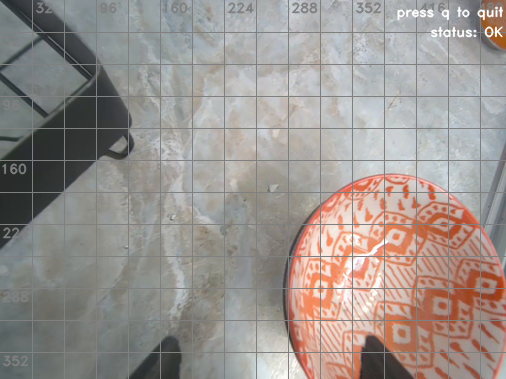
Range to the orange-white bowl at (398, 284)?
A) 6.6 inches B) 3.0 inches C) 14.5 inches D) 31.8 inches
A

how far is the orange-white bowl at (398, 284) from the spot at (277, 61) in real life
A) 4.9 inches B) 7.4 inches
B

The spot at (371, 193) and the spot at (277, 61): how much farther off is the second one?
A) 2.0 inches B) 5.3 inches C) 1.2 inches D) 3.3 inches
D

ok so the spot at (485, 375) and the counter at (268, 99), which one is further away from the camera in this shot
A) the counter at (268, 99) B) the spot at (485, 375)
A

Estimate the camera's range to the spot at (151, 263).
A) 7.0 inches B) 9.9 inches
A

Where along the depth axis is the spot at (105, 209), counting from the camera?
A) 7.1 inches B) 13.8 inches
A

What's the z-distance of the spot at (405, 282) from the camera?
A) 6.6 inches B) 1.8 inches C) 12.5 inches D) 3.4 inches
A

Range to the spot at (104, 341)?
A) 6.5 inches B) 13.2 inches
A

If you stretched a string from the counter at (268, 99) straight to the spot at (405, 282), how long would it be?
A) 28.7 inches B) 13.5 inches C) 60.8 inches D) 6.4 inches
D

